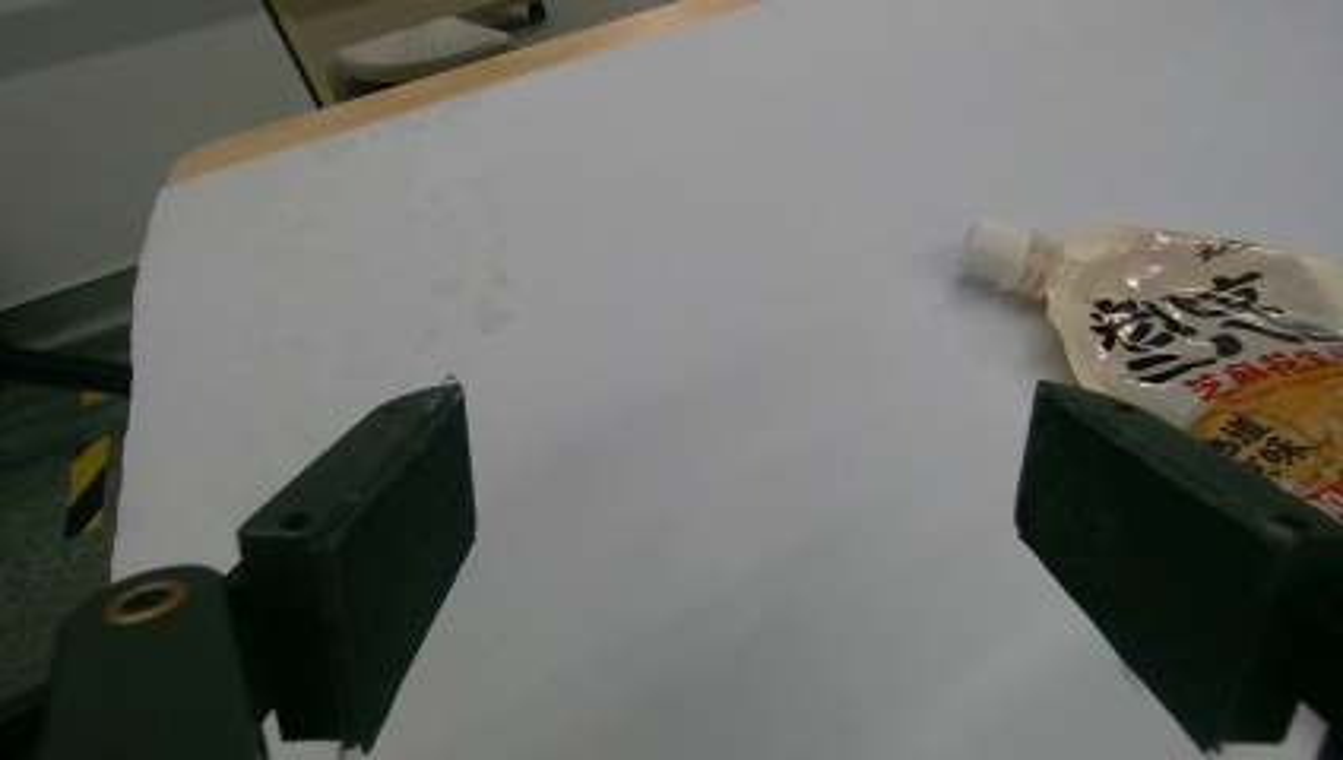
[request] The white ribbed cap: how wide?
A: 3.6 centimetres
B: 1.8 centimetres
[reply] B
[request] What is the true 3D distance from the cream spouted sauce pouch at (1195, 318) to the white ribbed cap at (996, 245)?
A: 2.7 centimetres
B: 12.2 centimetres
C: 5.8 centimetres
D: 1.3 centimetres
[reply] C
